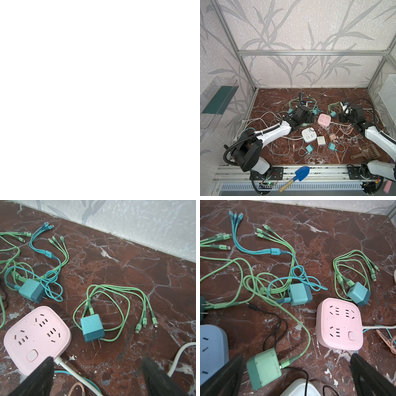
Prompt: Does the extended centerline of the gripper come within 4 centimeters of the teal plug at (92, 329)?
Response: No

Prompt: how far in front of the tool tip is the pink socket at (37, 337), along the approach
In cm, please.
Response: ~9.1 centimeters

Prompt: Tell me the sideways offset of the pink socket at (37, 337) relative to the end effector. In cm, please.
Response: 10.7 centimeters left

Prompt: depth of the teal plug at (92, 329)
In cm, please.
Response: ~21.9 centimeters

